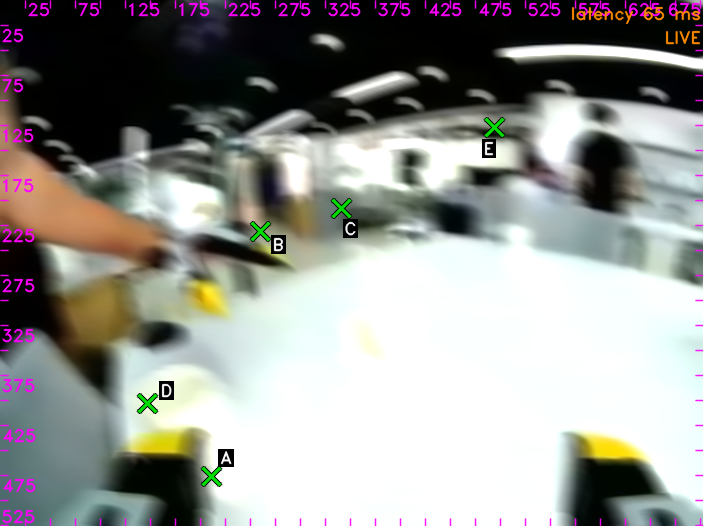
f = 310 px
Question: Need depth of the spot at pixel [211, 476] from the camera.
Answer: 0.202 m

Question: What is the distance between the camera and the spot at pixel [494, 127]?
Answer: 4.902 m

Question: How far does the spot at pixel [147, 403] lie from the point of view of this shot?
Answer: 0.199 m

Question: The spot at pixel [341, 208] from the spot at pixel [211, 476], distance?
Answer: 5.630 m

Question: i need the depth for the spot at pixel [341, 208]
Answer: 5.707 m

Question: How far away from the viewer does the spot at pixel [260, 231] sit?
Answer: 6.016 m

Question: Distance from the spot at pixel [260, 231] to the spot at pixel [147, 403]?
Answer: 6.089 m

